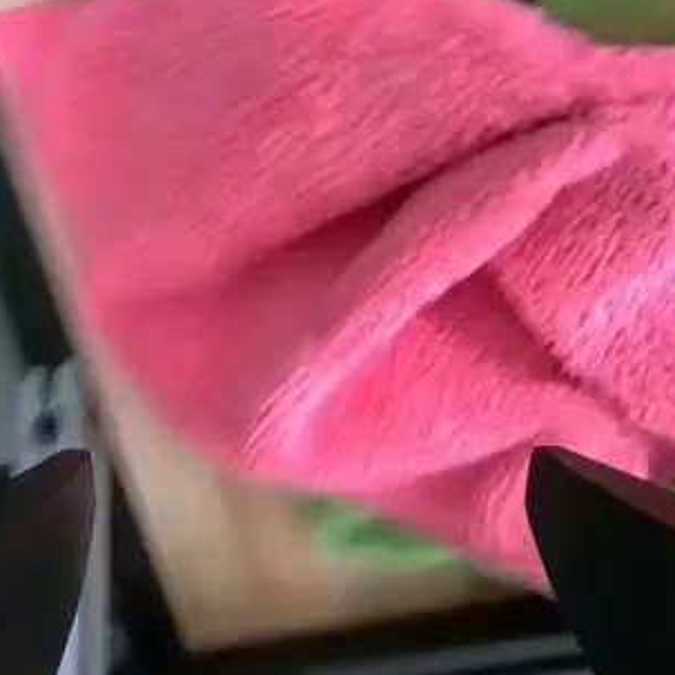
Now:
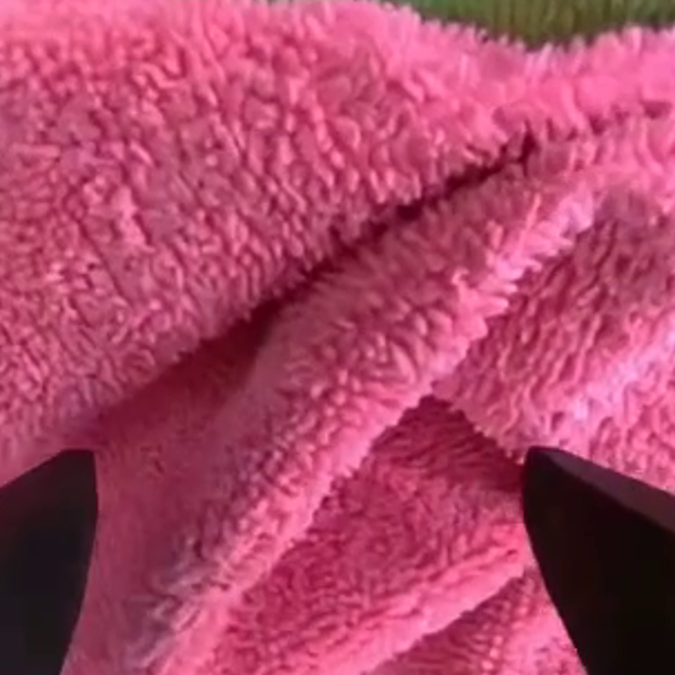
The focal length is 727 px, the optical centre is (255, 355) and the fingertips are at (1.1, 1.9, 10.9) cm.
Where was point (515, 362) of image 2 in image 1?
[557, 260]
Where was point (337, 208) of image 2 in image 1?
[460, 124]
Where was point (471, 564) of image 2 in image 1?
[500, 417]
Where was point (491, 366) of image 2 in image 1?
[540, 262]
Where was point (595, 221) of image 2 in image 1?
[622, 160]
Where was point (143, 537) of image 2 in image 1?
[277, 335]
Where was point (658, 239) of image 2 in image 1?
[660, 180]
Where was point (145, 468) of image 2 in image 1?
[295, 295]
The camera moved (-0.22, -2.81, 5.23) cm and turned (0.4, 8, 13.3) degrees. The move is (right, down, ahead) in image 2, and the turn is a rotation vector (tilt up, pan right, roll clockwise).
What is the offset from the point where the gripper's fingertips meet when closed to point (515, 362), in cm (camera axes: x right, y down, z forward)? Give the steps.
Same point in image 1: (557, 260)
Lens distortion: small
With the camera's turn undone = (557, 260) rotated by (-0.4, -8, -13.3) degrees = (417, 217)
Shift in y = 217 - 362 = -145 px
Pixels from centre = 217 - 355 = -138 px
Depth = (focal length * move down - pixels from centre * move ahead) / shift = (727 * (-2.81) - (-138) * 5.23) / (-145) = (-2042.87 - (-721.74)) / (-145) = -1321.13 / (-145) = 9.1 cm
Right of the camera = (x - centre x) * depth / focal length = (515 - 255) * 9.1 / 727 = 3.3 cm
Down from the camera = (y - centre y) * depth / focal length = (362 - 355) * 9.1 / 727 = 0.1 cm
From the fingertips = (right, down, depth) - fingertips = (3.3, 0.1, 9.1) - (1.1, 1.9, 10.9) = (2.2, -1.8, -1.8) cm
Between the fingers? no
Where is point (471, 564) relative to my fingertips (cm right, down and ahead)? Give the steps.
Same point in image 1: (500, 417)
Lens distortion: small
With the camera's turn undone = (500, 417) rotated by (-0.4, -8, -13.3) degrees = (400, 375)
Shift in y = 375 - 564 = -189 px
Pixels from centre = 375 - 355 = 20 px
Depth = (focal length * move down - pixels from centre * move ahead) / shift = (727 * (-2.81) - 20 * 5.23) / (-189) = (-2042.87 - 104.6) / (-189) = -2147.47 / (-189) = 11.4 cm
Right of the camera = (x - centre x) * depth / focal length = (471 - 255) * 11.4 / 727 = 3.4 cm
Down from the camera = (y - centre y) * depth / focal length = (564 - 355) * 11.4 / 727 = 3.3 cm
From the fingertips = (right, down, depth) - fingertips = (3.4, 3.3, 11.4) - (1.1, 1.9, 10.9) = (2.3, 1.4, 0.5) cm
Between the fingers? maybe
